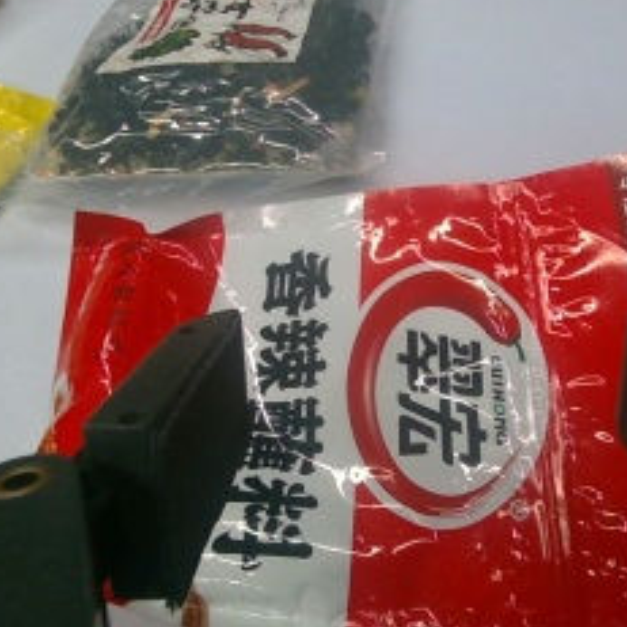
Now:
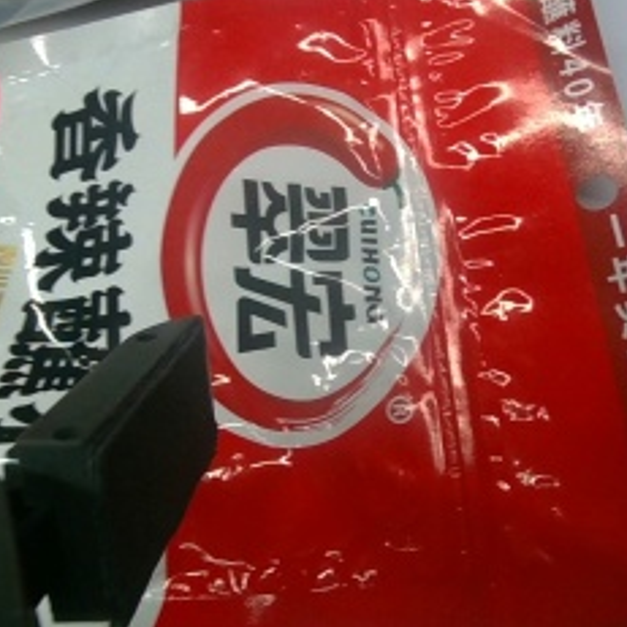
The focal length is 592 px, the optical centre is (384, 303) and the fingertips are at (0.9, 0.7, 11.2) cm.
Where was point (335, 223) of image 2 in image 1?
[472, 368]
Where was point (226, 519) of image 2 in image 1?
[389, 581]
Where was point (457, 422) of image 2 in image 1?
[559, 523]
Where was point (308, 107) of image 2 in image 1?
[457, 281]
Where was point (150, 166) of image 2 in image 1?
[340, 312]
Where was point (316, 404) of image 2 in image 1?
[457, 499]
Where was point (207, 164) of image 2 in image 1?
[382, 315]
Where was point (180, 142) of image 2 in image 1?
[364, 297]
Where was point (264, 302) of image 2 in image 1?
[419, 420]
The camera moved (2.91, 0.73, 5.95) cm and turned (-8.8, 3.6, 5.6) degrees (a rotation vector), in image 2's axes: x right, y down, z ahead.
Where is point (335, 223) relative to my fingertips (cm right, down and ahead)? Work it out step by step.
In image 1: (472, 368)
Lens distortion: small
Corrected for the turn = (472, 368) rotated by (8.8, -3.6, -5.6) degrees = (435, 270)
Shift in x = 435 - 335 = 100 px
Pixels from centre = 435 - 384 = 51 px
Depth = (focal length * move right - pixels from centre * move ahead) / shift = (592 * 2.91 - 51 * 5.95) / 100 = (1722.72 - 303.45) / 100 = 1419.27 / 100 = 14.2 cm
Right of the camera = (x - centre x) * depth / focal length = (335 - 384) * 14.2 / 592 = -1.2 cm
Down from the camera = (y - centre y) * depth / focal length = (223 - 303) * 14.2 / 592 = -1.9 cm
Offset = (right, down, depth) - fingertips = (-1.2, -1.9, 14.2) - (0.9, 0.7, 11.2) = (-2.1, -2.6, 3.0) cm
Would closing now pinch that exact spot? no
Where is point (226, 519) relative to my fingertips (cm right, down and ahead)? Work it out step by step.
In image 1: (389, 581)
Lens distortion: small
Corrected for the turn = (389, 581) rotated by (8.8, -3.6, -5.6) degrees = (374, 477)
Shift in x = 374 - 226 = 148 px
Pixels from centre = 374 - 384 = -10 px
Depth = (focal length * move right - pixels from centre * move ahead) / shift = (592 * 2.91 - (-10) * 5.95) / 148 = (1722.72 - (-59.5)) / 148 = 1782.22 / 148 = 12.0 cm
Right of the camera = (x - centre x) * depth / focal length = (226 - 384) * 12.0 / 592 = -3.2 cm
Down from the camera = (y - centre y) * depth / focal length = (519 - 303) * 12.0 / 592 = 4.4 cm
Offset = (right, down, depth) - fingertips = (-3.2, 4.4, 12.0) - (0.9, 0.7, 11.2) = (-4.1, 3.7, 0.8) cm
Would closing now pinch that exact spot? no
